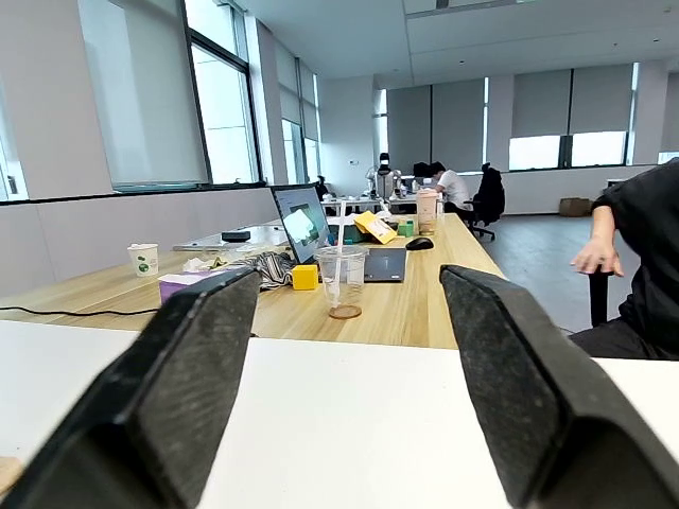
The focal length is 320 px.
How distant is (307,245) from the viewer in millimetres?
935

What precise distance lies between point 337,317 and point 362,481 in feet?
1.215

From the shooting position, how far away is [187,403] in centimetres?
6.3

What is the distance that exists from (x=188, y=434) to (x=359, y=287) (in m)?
0.571

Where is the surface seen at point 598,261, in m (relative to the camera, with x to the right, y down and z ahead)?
(0.669, -0.010, 0.854)

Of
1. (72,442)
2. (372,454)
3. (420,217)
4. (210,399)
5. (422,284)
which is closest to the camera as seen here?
(72,442)

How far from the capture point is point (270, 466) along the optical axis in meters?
0.274

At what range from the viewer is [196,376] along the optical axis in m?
0.065

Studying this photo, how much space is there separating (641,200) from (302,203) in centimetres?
90.9

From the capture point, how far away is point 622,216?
83.1cm

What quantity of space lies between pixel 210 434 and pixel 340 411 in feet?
0.946

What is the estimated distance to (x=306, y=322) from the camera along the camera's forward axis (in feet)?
1.989

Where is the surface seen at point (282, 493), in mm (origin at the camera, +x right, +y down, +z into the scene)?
(-49, 176, 249)

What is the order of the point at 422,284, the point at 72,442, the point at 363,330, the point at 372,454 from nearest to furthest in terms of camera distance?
the point at 72,442
the point at 372,454
the point at 363,330
the point at 422,284

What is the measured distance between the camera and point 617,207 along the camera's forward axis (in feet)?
2.743

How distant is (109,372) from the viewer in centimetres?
5.7

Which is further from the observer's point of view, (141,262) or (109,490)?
(141,262)

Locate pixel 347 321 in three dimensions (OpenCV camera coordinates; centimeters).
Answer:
(0.3, 10.6, 60.2)

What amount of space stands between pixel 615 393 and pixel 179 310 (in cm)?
8.0

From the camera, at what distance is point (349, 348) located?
468 millimetres

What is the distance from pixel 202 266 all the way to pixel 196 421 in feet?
3.292

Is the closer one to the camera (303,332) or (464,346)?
(464,346)
